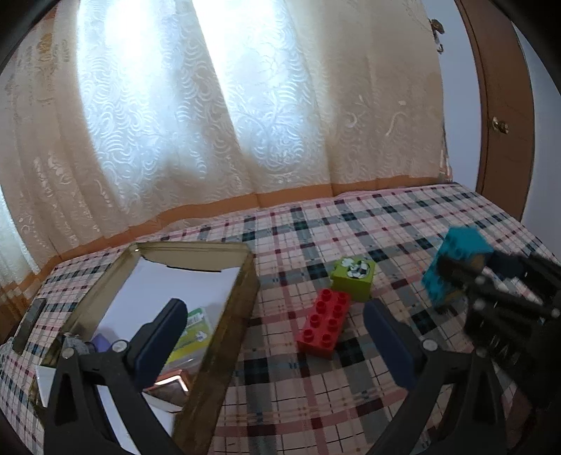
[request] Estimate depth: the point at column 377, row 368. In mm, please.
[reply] 138 mm
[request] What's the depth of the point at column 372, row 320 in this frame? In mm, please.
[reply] 92 mm
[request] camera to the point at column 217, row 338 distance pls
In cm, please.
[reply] 13.9 cm
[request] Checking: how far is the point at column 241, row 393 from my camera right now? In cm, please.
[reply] 14.0 cm
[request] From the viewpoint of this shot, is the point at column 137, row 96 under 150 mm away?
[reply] No
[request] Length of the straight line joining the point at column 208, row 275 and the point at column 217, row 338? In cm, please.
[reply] 12.8 cm
